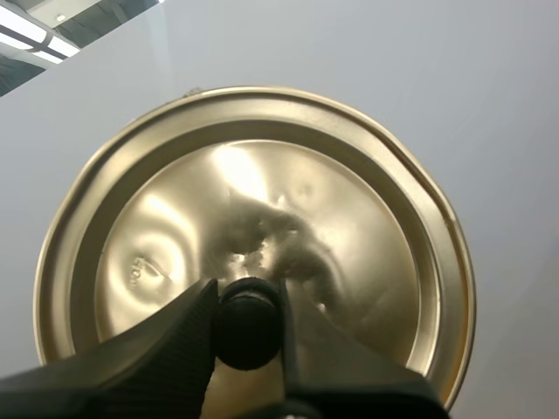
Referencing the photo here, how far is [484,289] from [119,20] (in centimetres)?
59.8

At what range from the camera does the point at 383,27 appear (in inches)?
16.79

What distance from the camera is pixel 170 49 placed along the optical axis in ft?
1.411

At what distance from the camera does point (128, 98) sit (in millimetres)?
429

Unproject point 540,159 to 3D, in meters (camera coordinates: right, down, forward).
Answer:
(0.320, -0.062, 0.423)

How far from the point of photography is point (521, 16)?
0.425 meters

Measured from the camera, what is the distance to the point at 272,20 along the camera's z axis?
0.432 m

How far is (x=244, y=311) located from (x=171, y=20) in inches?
17.22

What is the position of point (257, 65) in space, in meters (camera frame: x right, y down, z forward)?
(-0.036, -0.183, 0.430)

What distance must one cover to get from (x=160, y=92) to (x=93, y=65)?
0.092m

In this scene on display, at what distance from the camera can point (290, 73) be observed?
0.429m

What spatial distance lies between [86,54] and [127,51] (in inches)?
1.99

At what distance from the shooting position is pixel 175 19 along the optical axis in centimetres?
43.0

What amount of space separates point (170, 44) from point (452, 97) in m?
0.363

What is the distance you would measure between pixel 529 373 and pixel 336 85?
0.481m

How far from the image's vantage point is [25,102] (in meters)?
0.425

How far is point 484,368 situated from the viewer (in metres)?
0.457

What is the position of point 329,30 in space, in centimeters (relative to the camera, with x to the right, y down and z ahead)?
(5.6, -22.6, 42.9)
